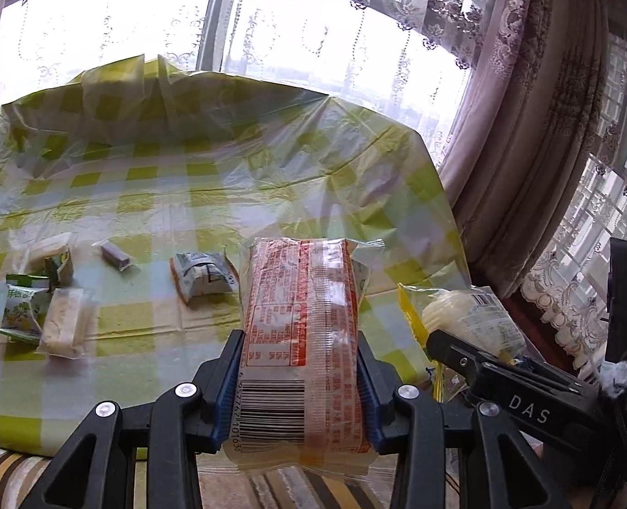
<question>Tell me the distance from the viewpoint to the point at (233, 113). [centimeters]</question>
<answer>The camera is 55.0 centimeters from the point at (233, 113).</answer>
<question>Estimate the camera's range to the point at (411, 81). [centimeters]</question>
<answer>Roughly 83.8 centimeters.</answer>
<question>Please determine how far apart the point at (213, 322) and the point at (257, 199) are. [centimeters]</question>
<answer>Looks like 23.7 centimeters.</answer>
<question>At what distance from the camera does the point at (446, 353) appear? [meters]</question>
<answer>The point at (446, 353) sits about 0.146 meters away.</answer>
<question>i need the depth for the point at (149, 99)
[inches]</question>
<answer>Estimated at 17.8 inches.</answer>
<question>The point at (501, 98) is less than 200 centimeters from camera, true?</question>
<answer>Yes.</answer>
